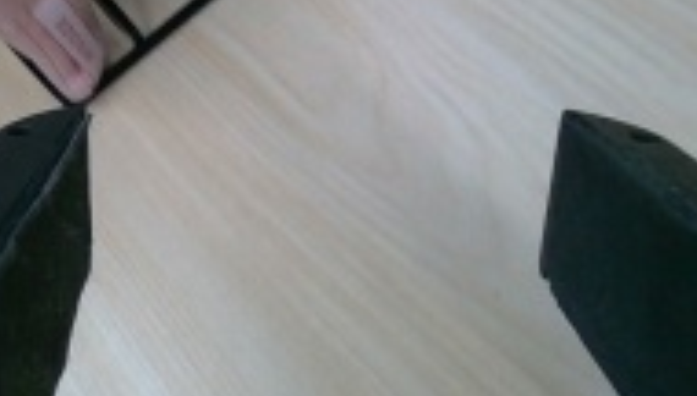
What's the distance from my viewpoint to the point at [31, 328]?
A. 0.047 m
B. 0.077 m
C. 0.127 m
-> B
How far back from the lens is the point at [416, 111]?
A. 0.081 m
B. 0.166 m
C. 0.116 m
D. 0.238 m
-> D
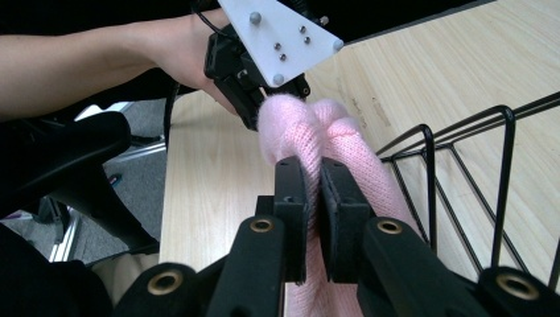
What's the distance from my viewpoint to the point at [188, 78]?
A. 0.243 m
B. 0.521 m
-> A
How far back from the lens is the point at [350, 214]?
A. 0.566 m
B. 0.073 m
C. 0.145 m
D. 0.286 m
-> B
